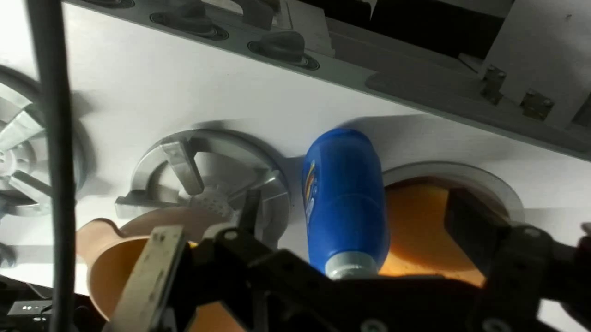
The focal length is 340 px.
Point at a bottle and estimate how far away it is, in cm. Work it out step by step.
Location: (344, 184)
Endpoints: (304, 207), (385, 200)
Size in pixels = √((385 - 304)² + (207 - 200)²) = 81 px
True size ≈ 4.7 cm
Distance from the camera = focal length × true size / size in pixels = 340 × 4.7 / 81 = 19.7 cm
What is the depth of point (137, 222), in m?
0.212
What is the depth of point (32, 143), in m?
0.254
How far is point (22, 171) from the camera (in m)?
0.254
